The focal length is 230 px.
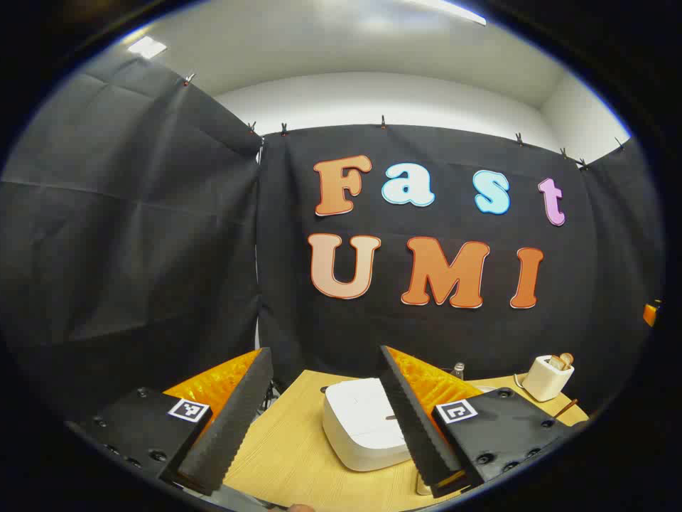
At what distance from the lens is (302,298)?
970mm

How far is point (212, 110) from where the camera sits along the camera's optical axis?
64.8 cm

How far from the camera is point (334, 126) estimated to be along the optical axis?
3.110 feet

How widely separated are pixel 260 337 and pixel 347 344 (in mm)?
443

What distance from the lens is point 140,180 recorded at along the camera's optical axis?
1.413 feet

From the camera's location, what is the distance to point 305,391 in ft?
2.209

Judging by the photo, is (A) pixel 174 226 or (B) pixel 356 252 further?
(B) pixel 356 252

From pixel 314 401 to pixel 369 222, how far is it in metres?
0.777

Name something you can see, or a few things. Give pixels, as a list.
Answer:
- white rice cooker [360, 423]
- wooden table [296, 455]
- white chopstick holder [546, 377]

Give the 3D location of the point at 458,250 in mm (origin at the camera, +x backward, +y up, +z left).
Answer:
(-802, 24, -459)

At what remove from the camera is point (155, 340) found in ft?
1.554

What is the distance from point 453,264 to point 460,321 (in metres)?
0.262

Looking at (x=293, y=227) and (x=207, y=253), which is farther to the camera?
(x=293, y=227)

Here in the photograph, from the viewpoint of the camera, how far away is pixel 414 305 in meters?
0.834

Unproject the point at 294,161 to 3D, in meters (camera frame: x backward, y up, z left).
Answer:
(-0.974, 0.506, 0.214)

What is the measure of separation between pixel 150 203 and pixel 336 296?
782mm

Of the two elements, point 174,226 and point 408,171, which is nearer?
point 174,226

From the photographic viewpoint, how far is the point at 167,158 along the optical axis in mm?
514
